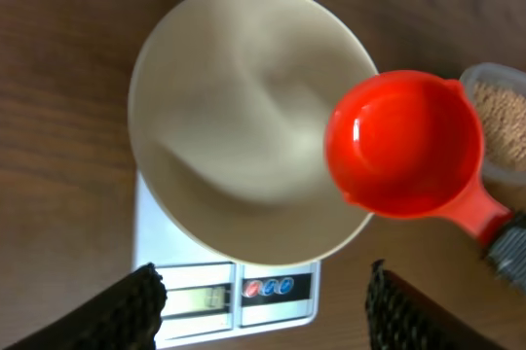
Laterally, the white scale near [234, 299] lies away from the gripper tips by 2.7 cm to the left.
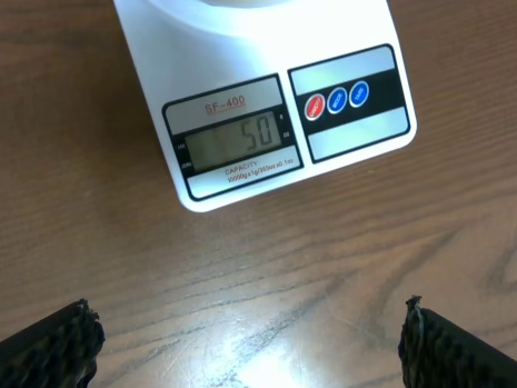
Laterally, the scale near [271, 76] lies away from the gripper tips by 1.0 cm to the right.
